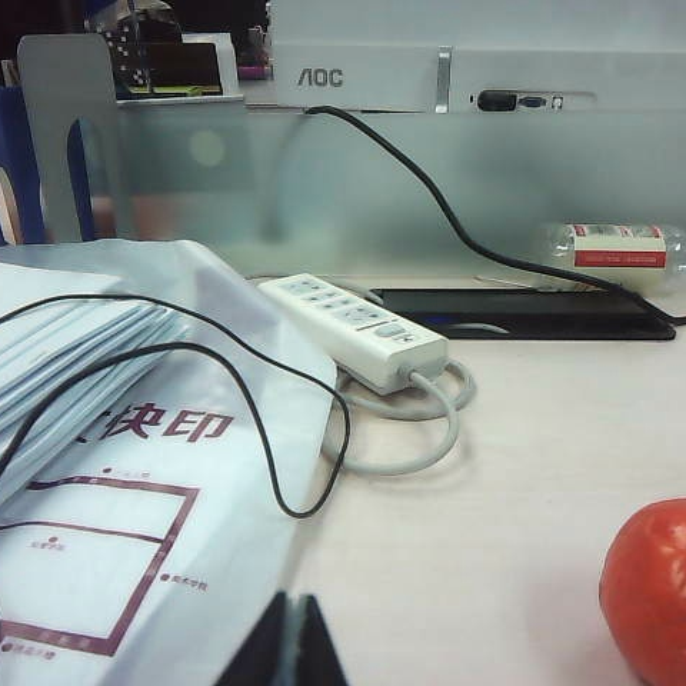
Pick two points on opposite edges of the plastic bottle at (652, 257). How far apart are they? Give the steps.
Physical size ≈ 6.0 cm
Edges: (652, 289), (653, 225)
Size in the image = √((653 - 652)² + (289 - 225)²) = 64 px
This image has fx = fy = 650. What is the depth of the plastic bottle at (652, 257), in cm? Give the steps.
Depth = focal length × physical size / size in the image = 650 × 6.0 / 64 = 60.9 cm
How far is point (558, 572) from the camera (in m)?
0.321
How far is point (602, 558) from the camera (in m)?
0.328
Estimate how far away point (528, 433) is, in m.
0.427
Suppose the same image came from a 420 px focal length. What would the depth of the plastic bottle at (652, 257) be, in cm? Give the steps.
Depth = focal length × physical size / size in the image = 420 × 6.0 / 64 = 39.4 cm
